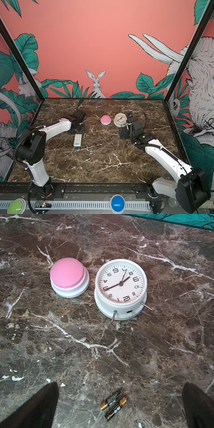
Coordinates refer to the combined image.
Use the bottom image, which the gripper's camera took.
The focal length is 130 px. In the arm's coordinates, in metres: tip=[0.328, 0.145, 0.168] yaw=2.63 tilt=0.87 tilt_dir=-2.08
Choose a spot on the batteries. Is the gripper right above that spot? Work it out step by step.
Batteries: pixel (113, 405)
Where the gripper would land: (118, 382)
Gap right in the image ≈ -0.010 m
Gap up in the image ≈ -0.034 m
Image right, in the arm's axes = (cos(yaw), sin(yaw)) = (cos(2.63), sin(2.63)) = (-0.872, 0.490)
Image up, in the arm's axes = (-sin(yaw), cos(yaw)) = (-0.490, -0.872)
Move = gap right × image right + gap up × image up = -0.010 × (-0.872, 0.490) + (-0.034) × (-0.490, -0.872) = (0.025, 0.025) m
New position = tip + move = (0.328, 0.145) + (0.025, 0.025) = (0.353, 0.170) m
Length of the move = √(0.025² + 0.025²) = 0.035 m
Lined up (within 0.02 m)? 0.035 ≥ 0.02, so no
